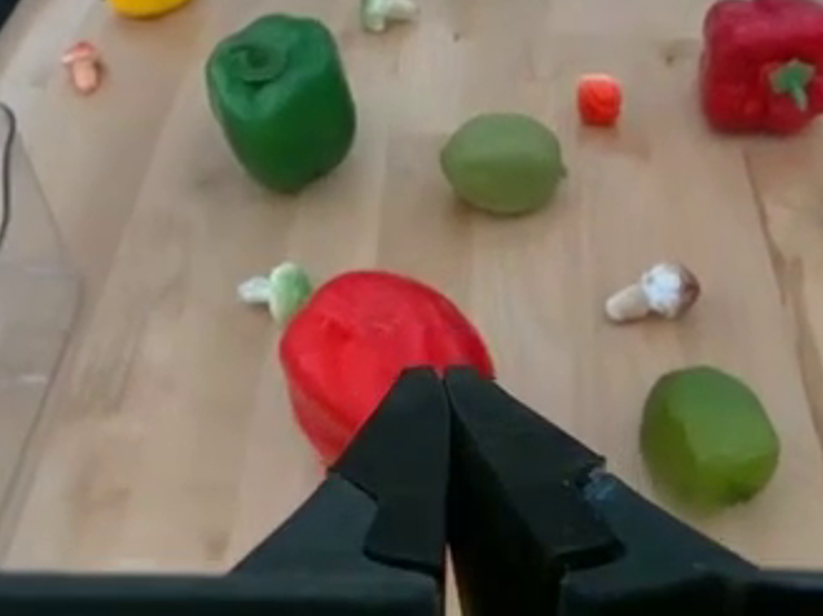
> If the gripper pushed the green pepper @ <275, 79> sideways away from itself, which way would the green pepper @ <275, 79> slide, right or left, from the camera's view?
left
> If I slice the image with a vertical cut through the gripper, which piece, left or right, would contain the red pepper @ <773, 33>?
right
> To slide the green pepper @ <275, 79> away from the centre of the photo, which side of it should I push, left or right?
right
